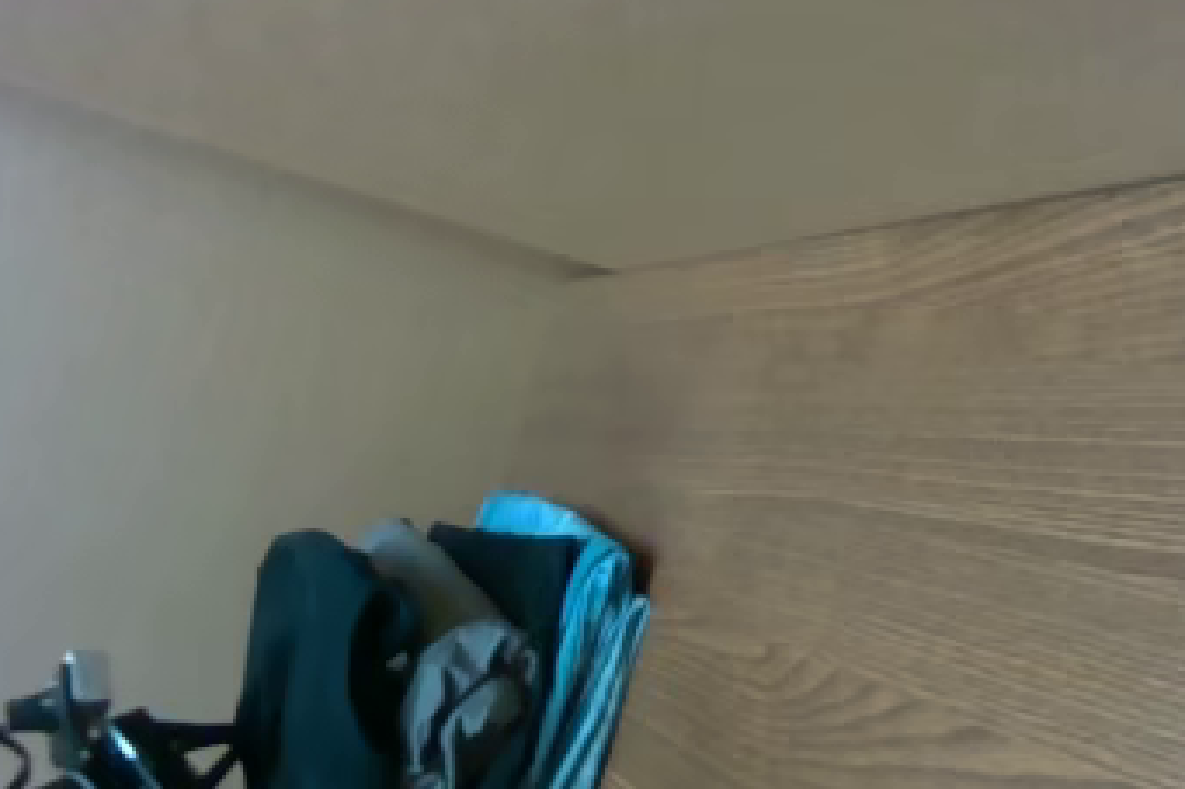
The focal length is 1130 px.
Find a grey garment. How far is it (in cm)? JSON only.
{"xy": [467, 696], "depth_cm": 74.0}
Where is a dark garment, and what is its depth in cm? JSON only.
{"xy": [335, 616], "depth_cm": 71.8}
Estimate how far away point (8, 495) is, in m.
0.865
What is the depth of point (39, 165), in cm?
84.5
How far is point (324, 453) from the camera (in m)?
0.985
